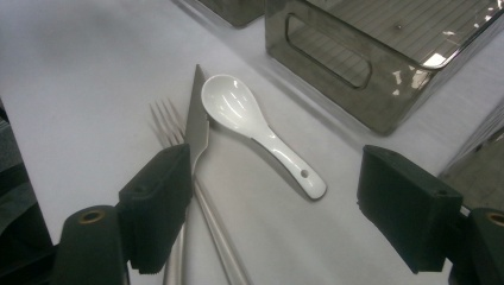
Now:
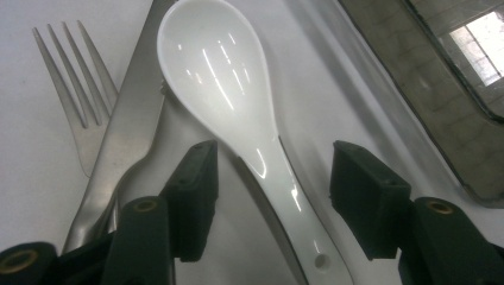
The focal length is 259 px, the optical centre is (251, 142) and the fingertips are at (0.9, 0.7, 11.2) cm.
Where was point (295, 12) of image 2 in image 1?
[262, 74]
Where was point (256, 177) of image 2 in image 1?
[262, 144]
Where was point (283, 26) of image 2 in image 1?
[258, 82]
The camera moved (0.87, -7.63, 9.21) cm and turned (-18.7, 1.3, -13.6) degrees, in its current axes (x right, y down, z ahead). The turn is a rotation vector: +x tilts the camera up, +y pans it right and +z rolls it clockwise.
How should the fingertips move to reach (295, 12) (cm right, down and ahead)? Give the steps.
Same point in image 1: (262, 74)
Lens distortion: small
Without the rotation = (262, 74) rotated by (18.7, -1.3, 13.6) degrees = (287, -23)
Disparity in y = -23 - 12 = -35 px
Pixels from centre = -23 - 142 = -165 px
Depth = (focal length * move down - pixels from centre * move ahead) / disparity = (259 * (-7.63) - (-165) * 9.21) / (-35) = (-1976.17 - (-1519.65)) / (-35) = -456.52 / (-35) = 13.0 cm
Right of the camera = (x - centre x) * depth / focal length = (295 - 251) * 13.0 / 259 = 2.2 cm
Down from the camera = (y - centre y) * depth / focal length = (12 - 142) * 13.0 / 259 = -6.5 cm
Offset = (right, down, depth) - fingertips = (2.2, -6.5, 13.0) - (0.9, 0.7, 11.2) = (1.3, -7.2, 1.8) cm
Between the fingers? no
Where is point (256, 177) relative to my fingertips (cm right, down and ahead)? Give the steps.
Same point in image 1: (262, 144)
Lens distortion: small
Without the rotation = (262, 144) rotated by (18.7, -1.3, 13.6) degrees = (266, 59)
Disparity in y = 59 - 177 = -118 px
Pixels from centre = 59 - 142 = -83 px
Depth = (focal length * move down - pixels from centre * move ahead) / disparity = (259 * (-7.63) - (-83) * 9.21) / (-118) = (-1976.17 - (-764.43)) / (-118) = -1211.74 / (-118) = 10.3 cm
Right of the camera = (x - centre x) * depth / focal length = (256 - 251) * 10.3 / 259 = 0.2 cm
Down from the camera = (y - centre y) * depth / focal length = (177 - 142) * 10.3 / 259 = 1.4 cm
Offset = (right, down, depth) - fingertips = (0.2, 1.4, 10.3) - (0.9, 0.7, 11.2) = (-0.7, 0.7, -0.9) cm
Between the fingers? yes
